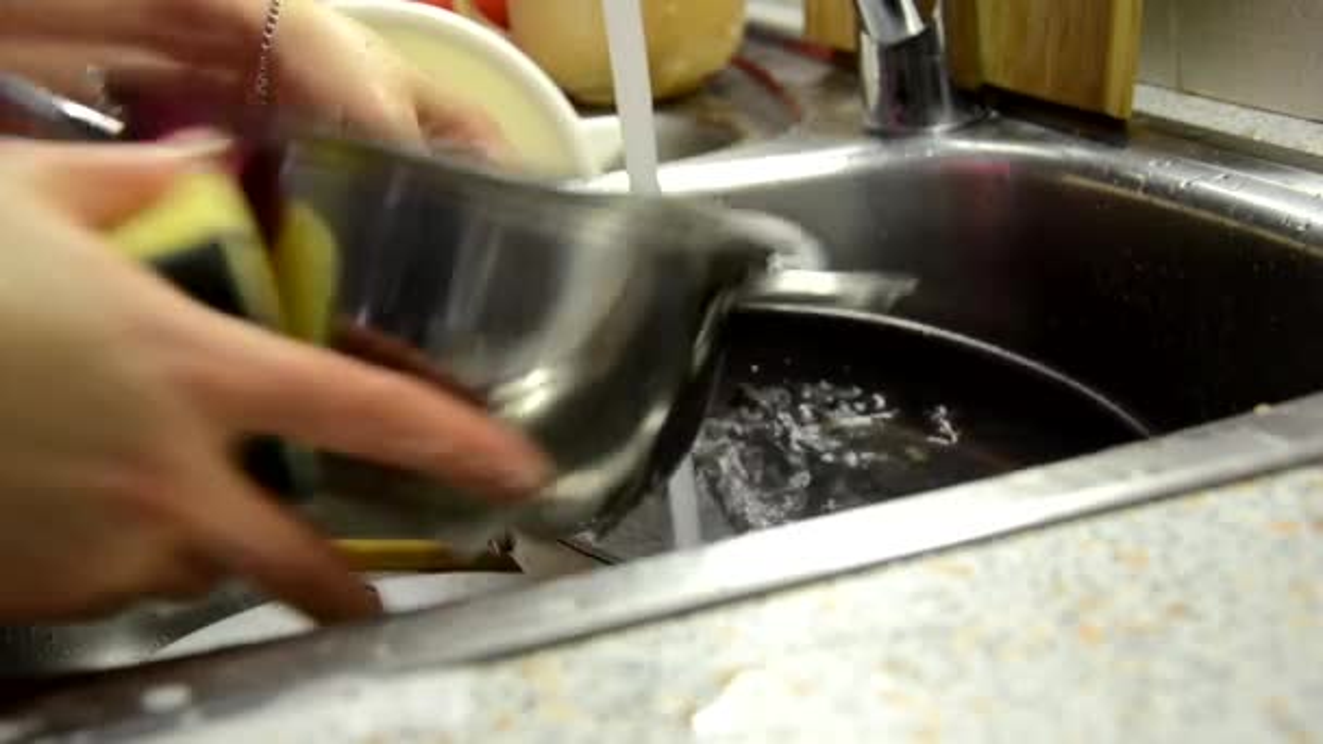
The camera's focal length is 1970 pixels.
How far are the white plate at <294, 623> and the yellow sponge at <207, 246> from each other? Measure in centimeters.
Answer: 17.8
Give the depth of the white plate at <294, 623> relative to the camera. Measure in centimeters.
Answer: 62.5
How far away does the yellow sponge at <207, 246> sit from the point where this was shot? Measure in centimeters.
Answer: 48.5
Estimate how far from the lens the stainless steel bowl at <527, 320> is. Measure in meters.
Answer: 0.537
